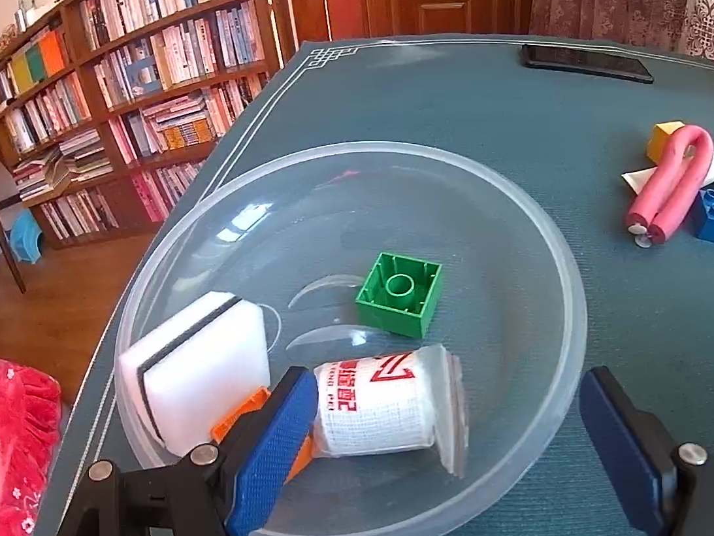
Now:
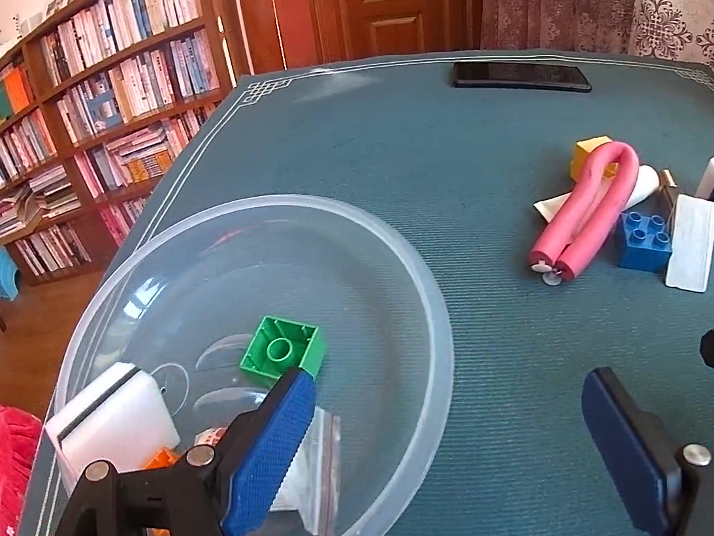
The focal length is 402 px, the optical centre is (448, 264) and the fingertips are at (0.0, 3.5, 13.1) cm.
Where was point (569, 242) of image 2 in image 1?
[658, 210]
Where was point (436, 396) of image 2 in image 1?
[575, 330]
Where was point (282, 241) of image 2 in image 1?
[384, 186]
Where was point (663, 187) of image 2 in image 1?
out of view
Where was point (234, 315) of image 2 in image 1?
[333, 256]
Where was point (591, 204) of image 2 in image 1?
[675, 178]
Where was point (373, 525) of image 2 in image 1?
[510, 465]
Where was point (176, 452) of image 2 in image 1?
[267, 395]
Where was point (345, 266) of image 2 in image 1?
[454, 212]
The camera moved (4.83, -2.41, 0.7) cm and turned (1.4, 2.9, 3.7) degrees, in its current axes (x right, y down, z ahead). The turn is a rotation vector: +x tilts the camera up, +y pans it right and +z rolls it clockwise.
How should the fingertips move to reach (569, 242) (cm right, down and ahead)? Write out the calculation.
Same point in image 1: (658, 210)
Lens distortion: too large to triangulate
Depth by eye ~ 22.6 cm
Right of the camera ~ 7.1 cm
Down from the camera ~ -1.3 cm
Offset = (right, down, depth) - fingertips = (7.1, -1.3, 22.6) - (0.0, 3.5, 13.1) = (7.1, -4.8, 9.5) cm
Would closing now pinch that exact spot? no
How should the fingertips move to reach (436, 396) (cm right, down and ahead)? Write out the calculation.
Same point in image 1: (575, 330)
Lens distortion: small
Corrected for the turn = (575, 330) rotated by (-1.4, -2.9, -3.7) degrees = (558, 331)
Shift in x = 558 - 436 = 122 px
Pixels from centre = 558 - 448 = 110 px
Depth = (focal length * move right - pixels from centre * move ahead) / shift = (402 * 4.83 - 110 * 0.7) / 122 = (1941.66 - 77) / 122 = 1864.66 / 122 = 15.3 cm
Right of the camera ~ -0.5 cm
Down from the camera ~ 5.2 cm
Offset = (right, down, depth) - fingertips = (-0.5, 5.2, 15.3) - (0.0, 3.5, 13.1) = (-0.5, 1.7, 2.2) cm
Would closing now pinch that exact spot? no
